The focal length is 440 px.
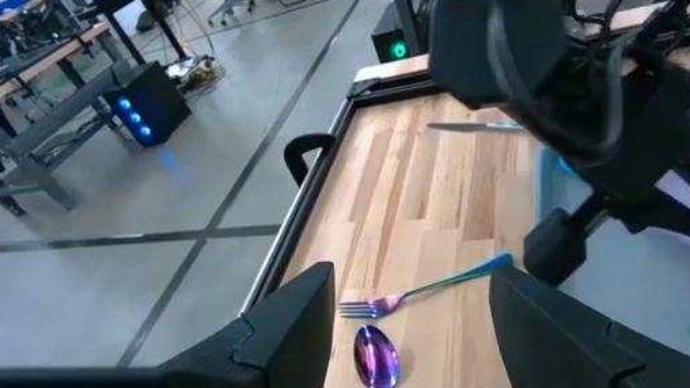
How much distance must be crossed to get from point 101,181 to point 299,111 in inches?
62.65

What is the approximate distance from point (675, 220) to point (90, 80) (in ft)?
12.748

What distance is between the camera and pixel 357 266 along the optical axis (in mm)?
557

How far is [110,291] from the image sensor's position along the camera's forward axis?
2.286m

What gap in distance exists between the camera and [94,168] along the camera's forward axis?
142.45 inches

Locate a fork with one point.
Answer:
[420, 292]

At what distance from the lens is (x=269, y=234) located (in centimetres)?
215.5

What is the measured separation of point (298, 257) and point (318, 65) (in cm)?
322.1

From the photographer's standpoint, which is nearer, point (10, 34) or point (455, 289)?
point (455, 289)

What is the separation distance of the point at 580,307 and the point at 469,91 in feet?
0.463

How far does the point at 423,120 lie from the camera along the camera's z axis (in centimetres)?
76.6

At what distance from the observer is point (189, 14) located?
5.588 m

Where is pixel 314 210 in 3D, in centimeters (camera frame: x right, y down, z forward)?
(-4.5, 2.7, 68.0)

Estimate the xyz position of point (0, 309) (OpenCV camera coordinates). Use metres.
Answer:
(-1.877, 0.639, 2.515)

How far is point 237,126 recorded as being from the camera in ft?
10.781

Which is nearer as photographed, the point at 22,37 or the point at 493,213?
the point at 493,213

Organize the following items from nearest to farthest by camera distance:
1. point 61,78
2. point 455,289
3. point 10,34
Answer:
1. point 455,289
2. point 10,34
3. point 61,78

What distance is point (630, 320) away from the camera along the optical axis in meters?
0.371
